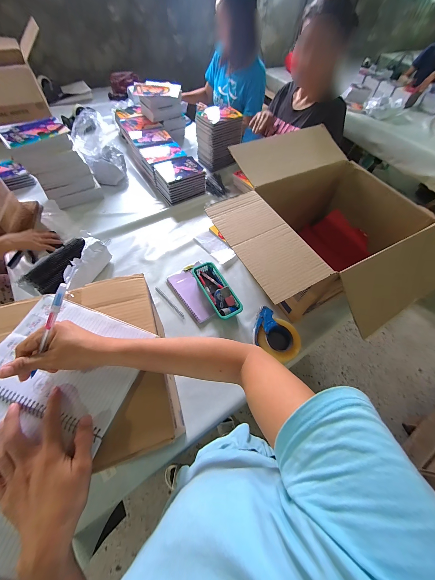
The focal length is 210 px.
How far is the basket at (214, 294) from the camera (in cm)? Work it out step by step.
Endpoints: (199, 264), (233, 316)
Physical size ≈ 21.7 cm
Apparent size = √((233 − 199)² + (316 − 264)²) = 62 px
Depth = focal length × physical size / apparent size = 210 × 21.7 / 62 = 73.5 cm
